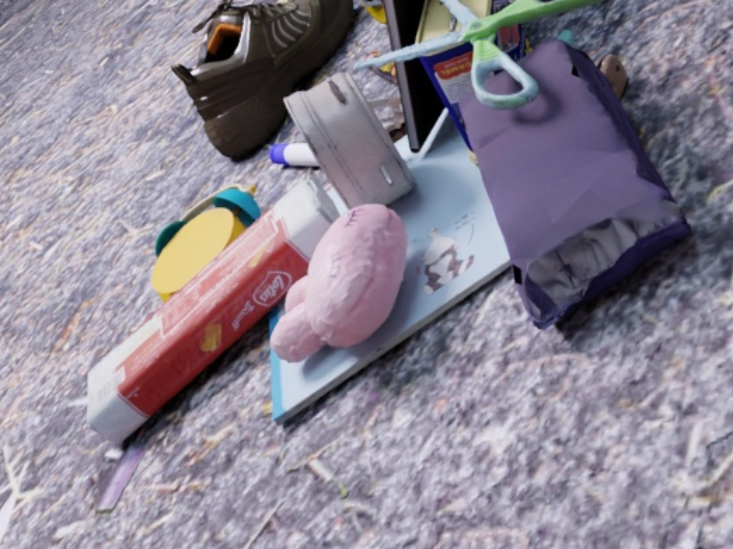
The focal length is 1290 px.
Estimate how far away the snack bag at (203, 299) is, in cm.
90.9
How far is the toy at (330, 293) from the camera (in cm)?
79.4
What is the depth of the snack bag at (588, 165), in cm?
73.3
